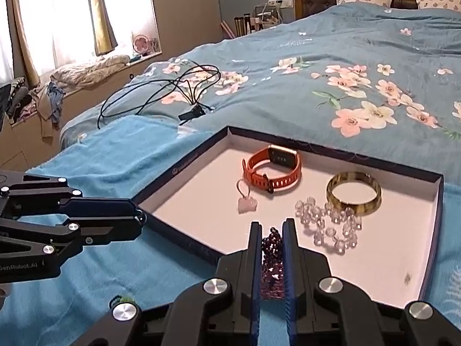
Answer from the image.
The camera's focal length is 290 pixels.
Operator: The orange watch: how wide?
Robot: ~6.9 cm
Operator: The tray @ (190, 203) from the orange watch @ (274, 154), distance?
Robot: ~12.1 cm
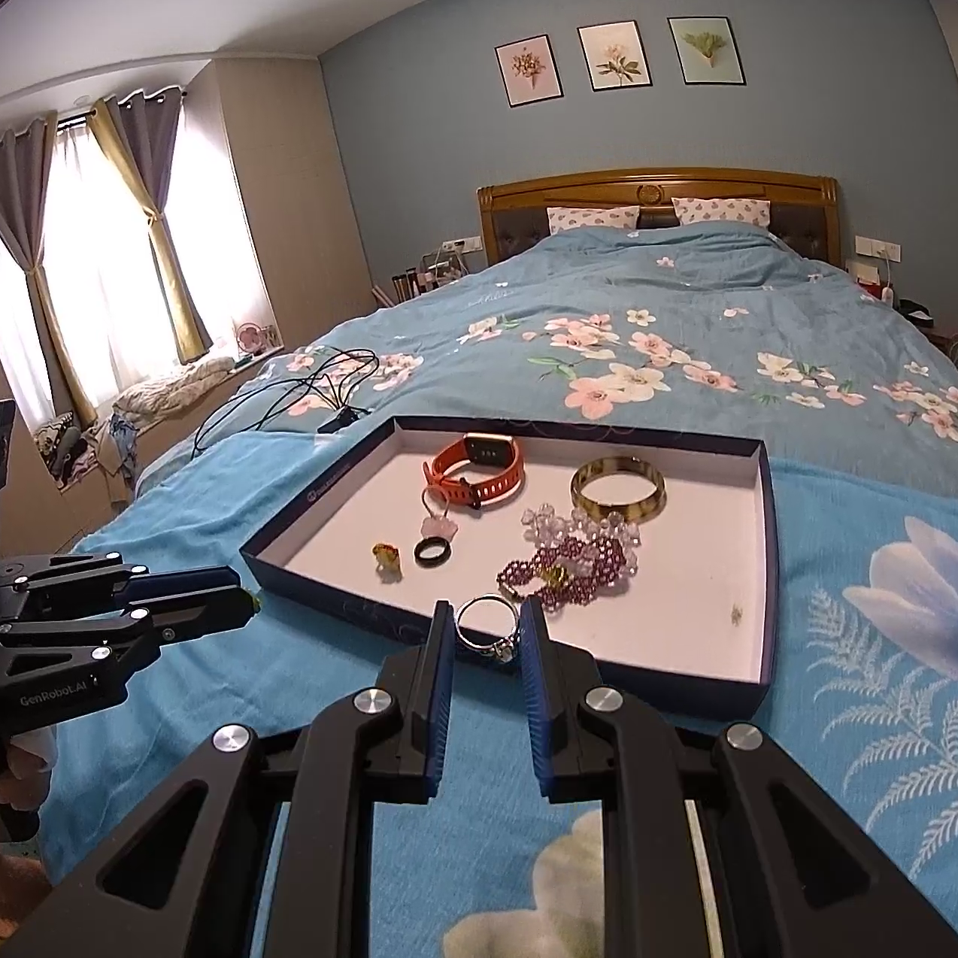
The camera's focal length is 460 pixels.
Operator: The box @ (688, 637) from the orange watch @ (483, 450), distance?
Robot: ~20.3 cm
